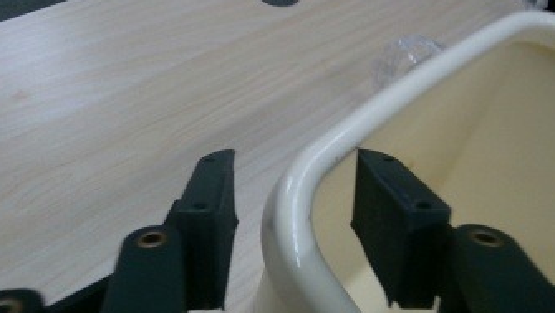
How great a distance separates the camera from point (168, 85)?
284 millimetres

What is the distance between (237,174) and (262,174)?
0.058 ft

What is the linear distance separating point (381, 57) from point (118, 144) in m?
0.244

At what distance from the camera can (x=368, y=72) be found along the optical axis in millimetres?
326

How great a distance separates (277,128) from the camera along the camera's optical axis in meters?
0.279

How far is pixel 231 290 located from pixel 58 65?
0.220 meters

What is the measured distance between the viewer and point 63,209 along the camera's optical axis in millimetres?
222

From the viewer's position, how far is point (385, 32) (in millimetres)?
358

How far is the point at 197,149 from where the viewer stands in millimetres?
258

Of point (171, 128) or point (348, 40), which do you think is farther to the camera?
point (348, 40)

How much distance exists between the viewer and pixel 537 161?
0.182m

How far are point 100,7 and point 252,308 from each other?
28.9 centimetres

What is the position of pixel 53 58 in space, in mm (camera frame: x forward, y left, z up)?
(281, 180, 78)

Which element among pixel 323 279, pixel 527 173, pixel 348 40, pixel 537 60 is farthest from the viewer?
pixel 348 40

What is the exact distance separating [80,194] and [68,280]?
0.054 meters

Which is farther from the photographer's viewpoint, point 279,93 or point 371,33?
point 371,33

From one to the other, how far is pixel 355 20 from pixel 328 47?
0.175 ft

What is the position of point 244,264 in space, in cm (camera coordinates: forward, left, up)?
(22.2, 2.1, -6.6)

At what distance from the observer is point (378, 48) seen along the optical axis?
344mm

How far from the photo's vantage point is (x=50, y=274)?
20.2 cm

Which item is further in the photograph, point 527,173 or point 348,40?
point 348,40

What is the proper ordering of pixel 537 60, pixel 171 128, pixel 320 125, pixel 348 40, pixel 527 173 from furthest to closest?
pixel 348 40
pixel 320 125
pixel 171 128
pixel 527 173
pixel 537 60

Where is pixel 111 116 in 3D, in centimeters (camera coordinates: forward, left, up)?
(26.1, 12.2, 2.9)
